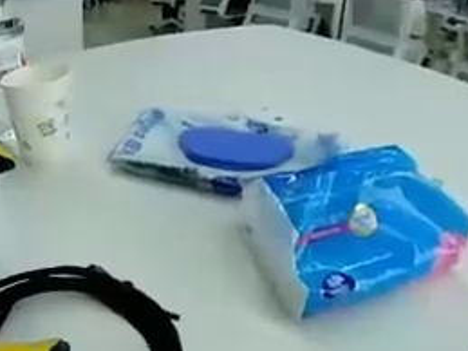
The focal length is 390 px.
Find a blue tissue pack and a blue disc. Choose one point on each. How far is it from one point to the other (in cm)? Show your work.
Blue tissue pack: at (353, 227), depth: about 22.1 cm
Blue disc: at (208, 145), depth: about 36.0 cm
Difference in the image plane: about 12.2 cm
Depth difference = 36.0 - 22.1 = 13.9 cm
Straight-line distance = sqrt(difference in the image plane^2 + depth difference^2) = sqrt(12.2^2 + 13.9^2) = 18.5 cm
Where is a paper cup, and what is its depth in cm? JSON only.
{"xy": [37, 91], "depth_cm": 29.1}
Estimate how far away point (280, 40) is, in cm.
92.3
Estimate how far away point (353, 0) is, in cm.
250.0
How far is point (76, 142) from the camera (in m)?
0.377
